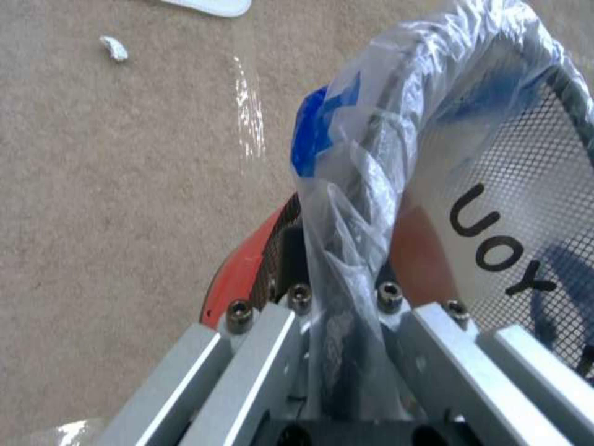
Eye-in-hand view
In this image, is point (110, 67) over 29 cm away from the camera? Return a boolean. True
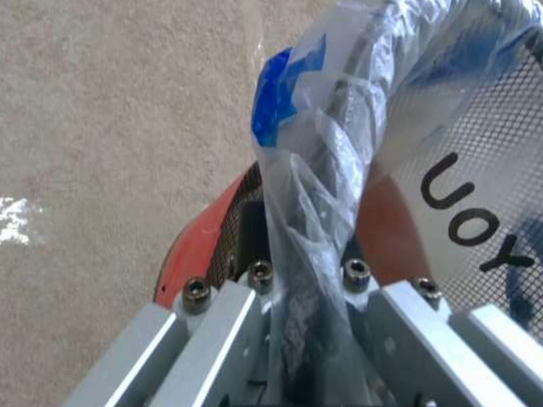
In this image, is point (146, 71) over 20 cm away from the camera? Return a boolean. True
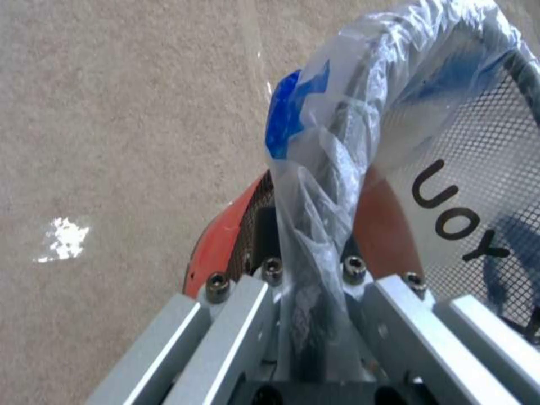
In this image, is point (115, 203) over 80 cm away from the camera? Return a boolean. False
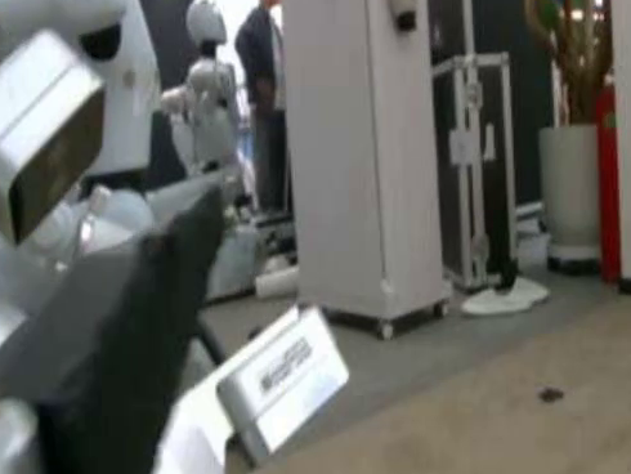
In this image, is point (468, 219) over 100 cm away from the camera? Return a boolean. True
